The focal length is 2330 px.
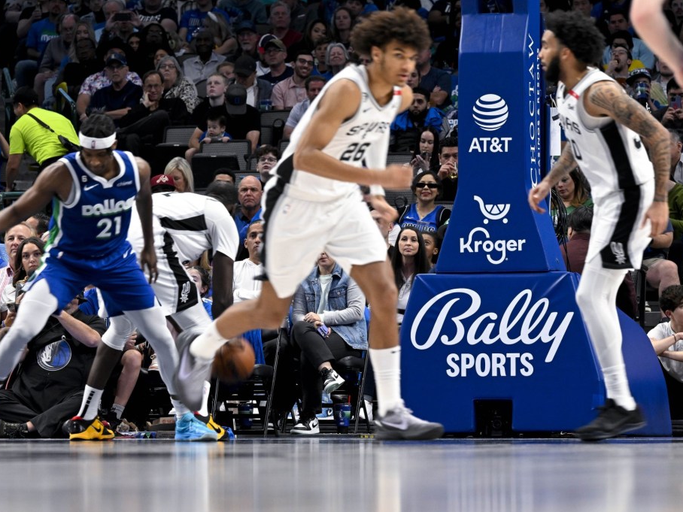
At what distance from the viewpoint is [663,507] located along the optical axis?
5.24 metres

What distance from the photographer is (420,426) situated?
426 inches

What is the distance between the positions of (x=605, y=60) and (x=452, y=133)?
12.5 feet

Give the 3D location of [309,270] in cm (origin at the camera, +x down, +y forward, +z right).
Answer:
(7, 1087, -15)

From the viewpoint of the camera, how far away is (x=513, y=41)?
13904 mm

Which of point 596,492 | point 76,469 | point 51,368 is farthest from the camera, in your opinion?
point 51,368

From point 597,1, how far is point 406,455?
64.2 ft

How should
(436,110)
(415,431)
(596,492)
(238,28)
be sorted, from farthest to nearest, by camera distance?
(238,28) → (436,110) → (415,431) → (596,492)

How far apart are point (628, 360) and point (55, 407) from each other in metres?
4.10

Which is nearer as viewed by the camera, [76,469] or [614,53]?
[76,469]

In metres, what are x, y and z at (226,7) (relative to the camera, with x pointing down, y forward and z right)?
(-3.34, 31.17, -1.55)

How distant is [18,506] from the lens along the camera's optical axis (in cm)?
568

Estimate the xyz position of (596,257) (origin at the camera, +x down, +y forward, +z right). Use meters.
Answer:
(0.01, 11.42, 1.25)

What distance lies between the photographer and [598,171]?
11573mm

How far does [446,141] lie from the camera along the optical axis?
68.7ft

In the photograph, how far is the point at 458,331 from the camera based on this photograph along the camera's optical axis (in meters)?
13.8

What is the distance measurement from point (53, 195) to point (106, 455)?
3153 mm

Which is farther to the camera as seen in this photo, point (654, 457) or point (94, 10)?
point (94, 10)

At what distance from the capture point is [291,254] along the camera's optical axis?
34.7 feet

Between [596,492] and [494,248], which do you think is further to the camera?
[494,248]

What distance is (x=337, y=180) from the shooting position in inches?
400

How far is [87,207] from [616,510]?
308 inches

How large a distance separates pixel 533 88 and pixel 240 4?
1736 centimetres
